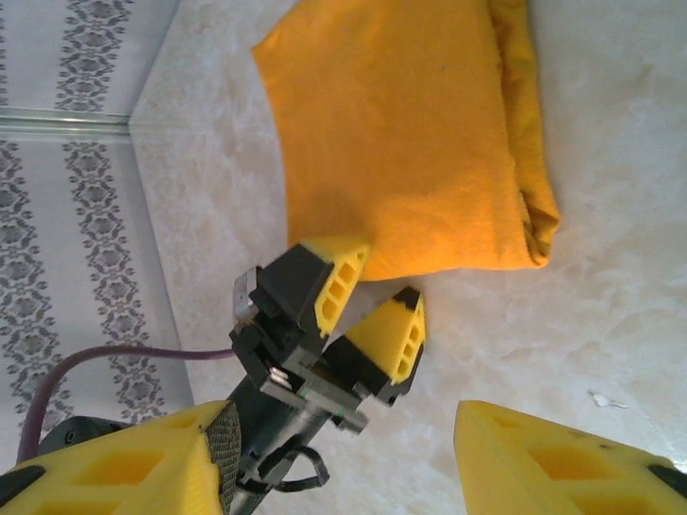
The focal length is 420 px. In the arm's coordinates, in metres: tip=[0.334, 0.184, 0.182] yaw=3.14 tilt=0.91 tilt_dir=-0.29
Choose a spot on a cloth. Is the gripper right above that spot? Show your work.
Cloth: pixel (404, 101)
Spot straight below the gripper: (622, 286)
Gap right in the picture ≈ -0.112 m
Gap up in the picture ≈ 0.092 m
Picture right, in the arm's axes = (cos(yaw), sin(yaw)) = (cos(3.14), sin(3.14)) = (-1.000, 0.002)
Picture up, in the arm's axes = (-sin(yaw), cos(yaw)) = (-0.002, -1.000)
Move = gap right · picture right + gap up · picture up = -0.112 · (-1.000, 0.002) + 0.092 · (-0.002, -1.000) = (0.112, -0.092) m
Goal = tip + move = (0.334, 0.184) + (0.112, -0.092) = (0.446, 0.092) m
Distance to move = √(0.112² + (-0.092)²) = 0.145 m
Lined up (within 0.02 m)? 0.145 ≥ 0.02, so no
